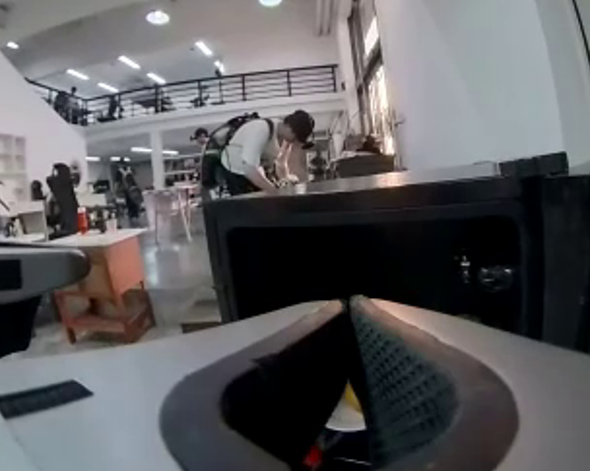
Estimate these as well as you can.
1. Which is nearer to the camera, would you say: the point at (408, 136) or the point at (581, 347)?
the point at (581, 347)
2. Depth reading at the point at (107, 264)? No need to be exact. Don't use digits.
two hundred one centimetres
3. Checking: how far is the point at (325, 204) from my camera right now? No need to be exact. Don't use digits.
thirty centimetres
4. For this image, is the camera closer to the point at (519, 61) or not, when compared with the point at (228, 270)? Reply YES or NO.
NO
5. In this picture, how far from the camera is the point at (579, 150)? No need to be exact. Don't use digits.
eighty-two centimetres
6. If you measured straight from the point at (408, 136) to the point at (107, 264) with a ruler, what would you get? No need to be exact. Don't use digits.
two hundred eighty-three centimetres
